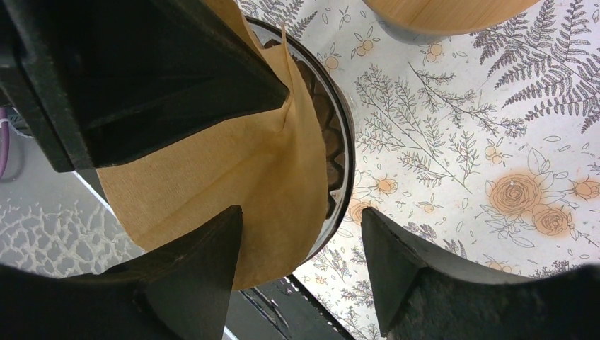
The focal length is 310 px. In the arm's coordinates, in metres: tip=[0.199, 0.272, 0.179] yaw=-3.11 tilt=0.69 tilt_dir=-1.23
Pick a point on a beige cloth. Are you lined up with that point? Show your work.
Beige cloth: pixel (248, 163)
Going straight down, the gripper lands at: (344, 154)
Error right in the image ≈ -0.027 m
Error up in the image ≈ 0.022 m, after correcting for the viewing angle (in raw pixels, the point is below the landing spot)
Image right, in the arm's axes = (cos(yaw), sin(yaw)) = (cos(-3.11), sin(-3.11)) = (-1.000, -0.032)
Image up, in the arm's axes = (-sin(yaw), cos(yaw)) = (0.032, -1.000)
Move = error right × image right + error up × image up = -0.027 × (-1.000, -0.032) + 0.022 × (0.032, -1.000) = (0.028, -0.021) m
New position = tip + move = (0.199, 0.272) + (0.028, -0.021) = (0.227, 0.251) m
Length of the move = √(0.028² + (-0.021)²) = 0.035 m
Lined up (within 0.02 m)? 0.035 ≥ 0.02, so no
